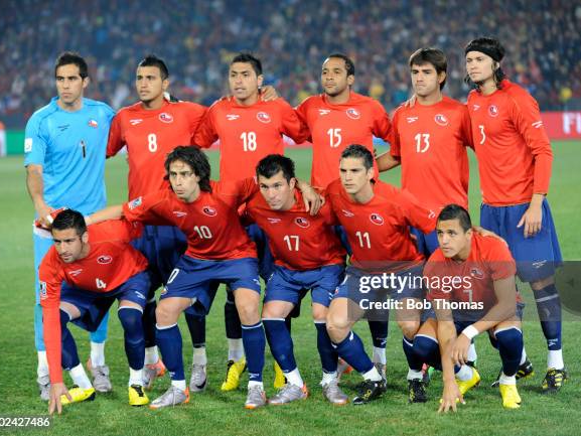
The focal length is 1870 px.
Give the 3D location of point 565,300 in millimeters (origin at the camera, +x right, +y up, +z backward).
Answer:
(2305, -692, -15701)

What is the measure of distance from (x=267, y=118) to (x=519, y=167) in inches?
77.6

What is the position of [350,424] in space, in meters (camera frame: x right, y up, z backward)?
(0.35, -1.18, -10.73)

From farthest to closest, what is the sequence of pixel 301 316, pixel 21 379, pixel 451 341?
pixel 301 316
pixel 21 379
pixel 451 341

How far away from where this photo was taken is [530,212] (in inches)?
477

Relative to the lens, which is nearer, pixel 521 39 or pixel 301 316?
pixel 301 316

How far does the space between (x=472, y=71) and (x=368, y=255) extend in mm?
1439

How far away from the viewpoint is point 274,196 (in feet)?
38.3

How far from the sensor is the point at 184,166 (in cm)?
1176

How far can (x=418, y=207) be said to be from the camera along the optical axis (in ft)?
38.7

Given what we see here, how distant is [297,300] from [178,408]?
3.86ft

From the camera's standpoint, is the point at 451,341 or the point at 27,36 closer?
the point at 451,341

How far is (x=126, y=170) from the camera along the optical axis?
141 feet

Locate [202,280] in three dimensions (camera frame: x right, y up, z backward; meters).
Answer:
(-0.58, -0.41, -12.34)

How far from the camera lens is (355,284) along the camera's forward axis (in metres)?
12.1

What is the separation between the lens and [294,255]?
40.4ft

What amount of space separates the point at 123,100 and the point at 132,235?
47.4 m

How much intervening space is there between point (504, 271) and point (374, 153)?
2485 mm

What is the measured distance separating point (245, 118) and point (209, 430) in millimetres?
3287

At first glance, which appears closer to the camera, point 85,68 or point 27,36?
point 85,68

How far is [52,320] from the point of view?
1160 cm

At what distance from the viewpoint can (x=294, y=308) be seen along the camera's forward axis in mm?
12437

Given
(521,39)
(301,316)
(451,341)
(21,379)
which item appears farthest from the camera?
(521,39)
